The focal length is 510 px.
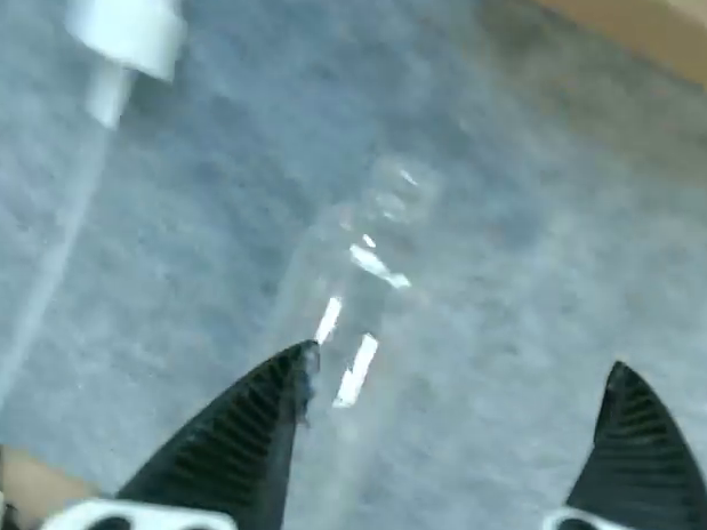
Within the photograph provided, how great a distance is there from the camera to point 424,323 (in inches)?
6.23

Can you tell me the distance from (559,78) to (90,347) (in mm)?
166

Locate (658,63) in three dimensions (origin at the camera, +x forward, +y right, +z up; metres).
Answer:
(0.134, 0.081, 0.053)

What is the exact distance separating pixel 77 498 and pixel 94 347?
0.06m

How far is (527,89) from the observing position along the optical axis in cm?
14.0

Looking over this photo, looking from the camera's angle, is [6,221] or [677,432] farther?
[6,221]

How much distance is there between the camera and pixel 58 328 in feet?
0.56

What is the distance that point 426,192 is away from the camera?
5.89 inches

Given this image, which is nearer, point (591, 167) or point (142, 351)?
point (591, 167)

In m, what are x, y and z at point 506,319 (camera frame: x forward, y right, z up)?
(0.155, 0.046, -0.016)

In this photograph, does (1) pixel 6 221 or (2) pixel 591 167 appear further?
(1) pixel 6 221

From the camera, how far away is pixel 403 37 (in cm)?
14.1

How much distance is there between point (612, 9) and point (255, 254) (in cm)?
11.4

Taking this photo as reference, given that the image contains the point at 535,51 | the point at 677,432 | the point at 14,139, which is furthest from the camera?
the point at 14,139

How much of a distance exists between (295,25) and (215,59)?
0.98 inches

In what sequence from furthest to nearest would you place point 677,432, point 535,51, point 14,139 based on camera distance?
point 14,139 > point 535,51 > point 677,432

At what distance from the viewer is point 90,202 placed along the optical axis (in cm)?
16.2

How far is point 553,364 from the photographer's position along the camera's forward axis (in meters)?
0.16

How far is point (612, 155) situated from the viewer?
0.14 m

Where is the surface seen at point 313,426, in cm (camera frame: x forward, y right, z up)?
(17.0, -1.3, -5.3)

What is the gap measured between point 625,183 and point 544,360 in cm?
5.7

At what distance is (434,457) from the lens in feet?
0.55

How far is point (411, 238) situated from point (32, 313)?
126 mm
